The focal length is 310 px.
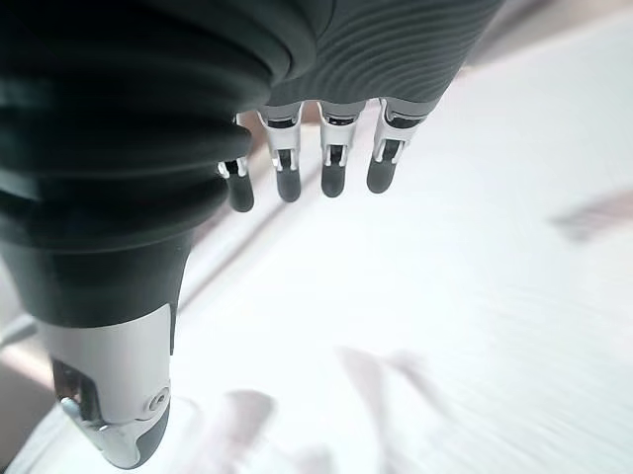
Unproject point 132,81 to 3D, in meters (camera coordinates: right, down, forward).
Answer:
(-0.023, -0.023, 0.043)

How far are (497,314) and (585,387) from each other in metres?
0.059

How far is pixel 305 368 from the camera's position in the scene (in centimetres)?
29.1

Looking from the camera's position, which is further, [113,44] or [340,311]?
[340,311]

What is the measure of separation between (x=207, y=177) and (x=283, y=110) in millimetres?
77

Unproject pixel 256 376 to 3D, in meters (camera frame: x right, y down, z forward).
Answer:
(-0.046, 0.129, 0.324)

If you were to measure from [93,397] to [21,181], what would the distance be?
0.043 m

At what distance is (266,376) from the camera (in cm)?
31.6

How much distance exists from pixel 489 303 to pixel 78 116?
0.234m

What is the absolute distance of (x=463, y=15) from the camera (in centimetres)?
6.5

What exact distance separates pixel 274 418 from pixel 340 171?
8.53 inches

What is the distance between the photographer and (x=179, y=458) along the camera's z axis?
27.5cm

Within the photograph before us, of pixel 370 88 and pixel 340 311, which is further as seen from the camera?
pixel 340 311

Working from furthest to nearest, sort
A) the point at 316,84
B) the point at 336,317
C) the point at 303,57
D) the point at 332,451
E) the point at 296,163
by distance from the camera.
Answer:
the point at 336,317 > the point at 332,451 > the point at 296,163 > the point at 316,84 > the point at 303,57

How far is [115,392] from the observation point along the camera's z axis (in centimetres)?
6.3

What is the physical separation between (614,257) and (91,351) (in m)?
0.245

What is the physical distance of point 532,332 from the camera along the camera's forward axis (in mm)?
179

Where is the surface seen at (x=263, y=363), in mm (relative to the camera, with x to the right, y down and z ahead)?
(-40, 120, 334)

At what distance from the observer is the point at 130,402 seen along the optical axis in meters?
0.066

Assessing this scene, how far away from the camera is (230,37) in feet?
0.158

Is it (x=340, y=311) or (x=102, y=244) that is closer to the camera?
(x=102, y=244)

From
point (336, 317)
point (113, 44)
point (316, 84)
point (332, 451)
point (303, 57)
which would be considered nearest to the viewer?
point (113, 44)

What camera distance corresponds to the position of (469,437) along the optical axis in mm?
169
